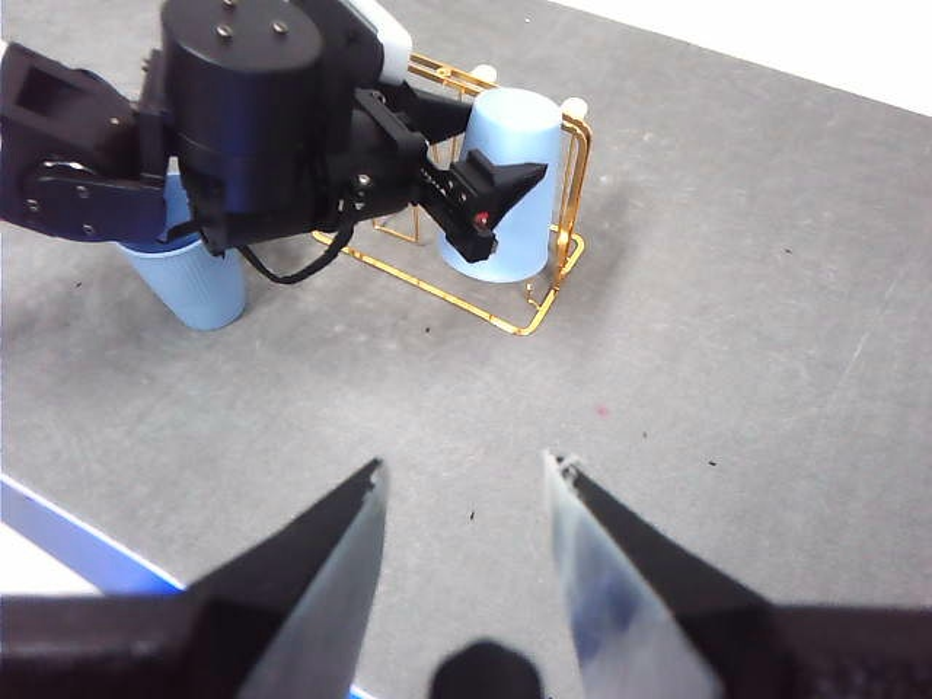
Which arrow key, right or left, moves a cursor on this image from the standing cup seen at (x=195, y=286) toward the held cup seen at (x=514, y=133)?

right

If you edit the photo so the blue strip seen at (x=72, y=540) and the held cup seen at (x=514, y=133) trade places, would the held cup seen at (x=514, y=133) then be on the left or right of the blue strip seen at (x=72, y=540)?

left

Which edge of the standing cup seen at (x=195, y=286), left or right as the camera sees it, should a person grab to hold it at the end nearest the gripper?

right

